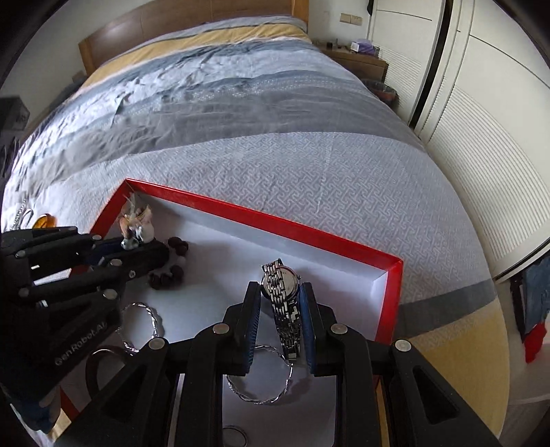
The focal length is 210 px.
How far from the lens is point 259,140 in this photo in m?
0.199

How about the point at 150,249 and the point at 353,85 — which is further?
the point at 353,85

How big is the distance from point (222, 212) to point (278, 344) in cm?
8.4

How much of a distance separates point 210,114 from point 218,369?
0.279m

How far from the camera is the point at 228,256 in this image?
0.135 meters

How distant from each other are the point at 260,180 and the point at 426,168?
0.186m

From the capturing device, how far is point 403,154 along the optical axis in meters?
0.197

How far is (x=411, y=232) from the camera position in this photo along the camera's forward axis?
0.147m

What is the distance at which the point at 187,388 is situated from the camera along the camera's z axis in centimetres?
4.3

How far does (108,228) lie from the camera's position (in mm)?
127

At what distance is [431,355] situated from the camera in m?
0.099

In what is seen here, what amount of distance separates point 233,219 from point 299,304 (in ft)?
0.201

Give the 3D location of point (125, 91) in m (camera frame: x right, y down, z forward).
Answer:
(-0.469, -0.433, 0.402)

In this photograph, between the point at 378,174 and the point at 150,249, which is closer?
the point at 150,249

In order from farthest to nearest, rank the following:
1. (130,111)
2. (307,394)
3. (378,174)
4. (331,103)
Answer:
(130,111) → (331,103) → (378,174) → (307,394)

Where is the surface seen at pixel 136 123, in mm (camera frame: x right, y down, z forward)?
(-229, -177, 247)

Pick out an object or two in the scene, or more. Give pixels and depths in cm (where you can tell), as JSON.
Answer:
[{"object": "nightstand", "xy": [358, 58], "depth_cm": 91.6}, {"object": "silver watch", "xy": [284, 303], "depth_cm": 10.4}, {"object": "ring", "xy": [235, 437]}]

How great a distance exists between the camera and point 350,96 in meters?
0.275
